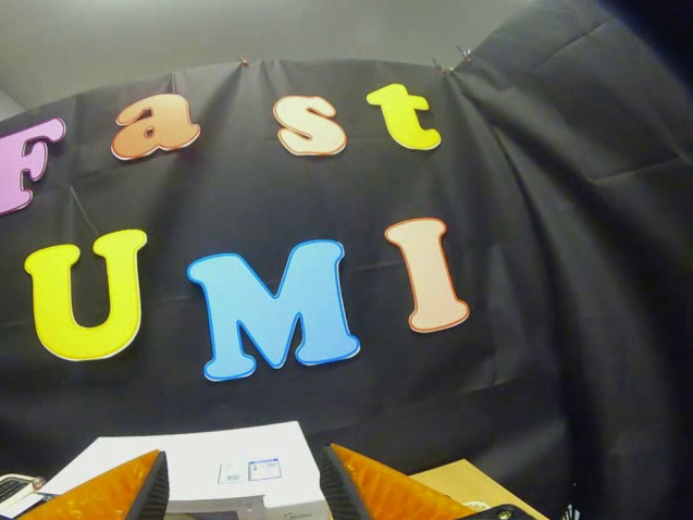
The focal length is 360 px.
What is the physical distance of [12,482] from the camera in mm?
320

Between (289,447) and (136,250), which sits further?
(136,250)

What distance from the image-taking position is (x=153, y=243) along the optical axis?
2.216 ft

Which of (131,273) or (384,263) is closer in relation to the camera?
(131,273)

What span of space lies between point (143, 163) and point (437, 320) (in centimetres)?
83.8

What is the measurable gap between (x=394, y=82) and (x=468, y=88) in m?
0.264

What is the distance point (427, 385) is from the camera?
2.596ft

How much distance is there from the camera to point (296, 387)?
71.0cm

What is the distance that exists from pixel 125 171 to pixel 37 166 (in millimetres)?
268

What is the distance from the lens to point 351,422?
718 millimetres

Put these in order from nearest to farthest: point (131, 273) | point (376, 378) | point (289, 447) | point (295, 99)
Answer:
1. point (289, 447)
2. point (131, 273)
3. point (376, 378)
4. point (295, 99)

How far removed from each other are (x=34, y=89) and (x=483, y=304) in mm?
2531

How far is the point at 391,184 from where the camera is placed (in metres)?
0.910

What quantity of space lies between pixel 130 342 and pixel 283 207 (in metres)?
0.491

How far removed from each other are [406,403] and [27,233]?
3.381 ft

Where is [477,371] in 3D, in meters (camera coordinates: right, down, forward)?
(0.364, 0.306, 0.834)

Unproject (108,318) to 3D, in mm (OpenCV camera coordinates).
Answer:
(-493, 130, 594)

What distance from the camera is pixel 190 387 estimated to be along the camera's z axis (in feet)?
2.082

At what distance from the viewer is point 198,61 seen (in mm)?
1650

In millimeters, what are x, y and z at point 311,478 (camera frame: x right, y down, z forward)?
(-25, 329, 385)

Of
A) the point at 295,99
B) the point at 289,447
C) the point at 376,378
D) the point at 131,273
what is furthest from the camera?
the point at 295,99

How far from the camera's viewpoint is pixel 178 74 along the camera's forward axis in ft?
2.682

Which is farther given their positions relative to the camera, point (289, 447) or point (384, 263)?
point (384, 263)
